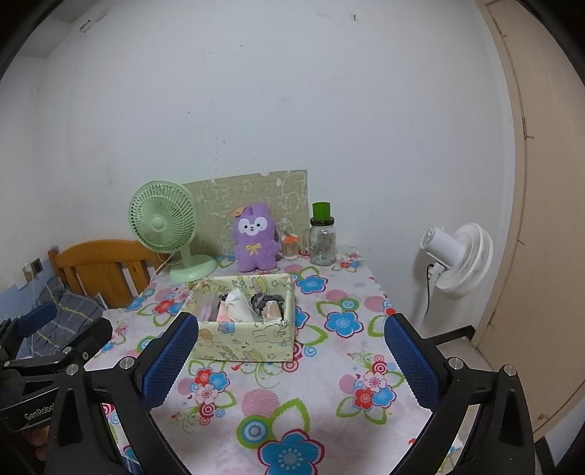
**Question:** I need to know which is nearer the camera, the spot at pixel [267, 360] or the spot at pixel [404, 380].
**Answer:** Looks like the spot at pixel [404, 380].

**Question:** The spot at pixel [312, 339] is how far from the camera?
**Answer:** It's roughly 40.7 centimeters from the lens.

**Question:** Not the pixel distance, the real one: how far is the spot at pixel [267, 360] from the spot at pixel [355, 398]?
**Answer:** ~16.1 centimeters

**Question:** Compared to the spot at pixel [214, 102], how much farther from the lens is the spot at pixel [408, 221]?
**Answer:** That's about 17.6 centimeters.

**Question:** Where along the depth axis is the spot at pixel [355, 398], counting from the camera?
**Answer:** It's about 27.5 centimeters away.

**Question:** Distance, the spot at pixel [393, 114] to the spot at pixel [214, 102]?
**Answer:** Just about 61.8 centimeters.

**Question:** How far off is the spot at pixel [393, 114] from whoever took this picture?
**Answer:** Roughly 62.4 centimeters from the viewpoint.

